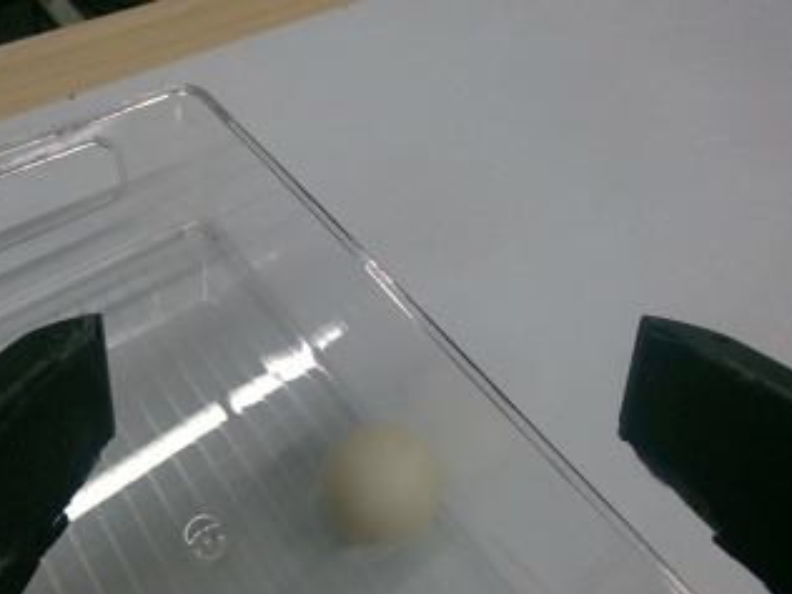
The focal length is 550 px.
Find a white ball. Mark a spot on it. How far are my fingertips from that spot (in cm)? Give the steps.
Where the fingertips would meet: pixel (364, 337), depth ≈ 11.4 cm
White ball: pixel (379, 472), depth ≈ 21.0 cm
Forward = object depth − fingertip depth = 21.0 − 11.4 = 9.6 cm
Right of the fingertips ≈ 1.4 cm
Down from the fingertips ≈ 5.9 cm
Straight-line distance = √(forward² + right² + down²) = √(9.6² + 1.4² + 5.9²) = 11.4 cm
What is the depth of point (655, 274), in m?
0.283
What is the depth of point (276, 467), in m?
0.212
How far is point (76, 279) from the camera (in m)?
0.246
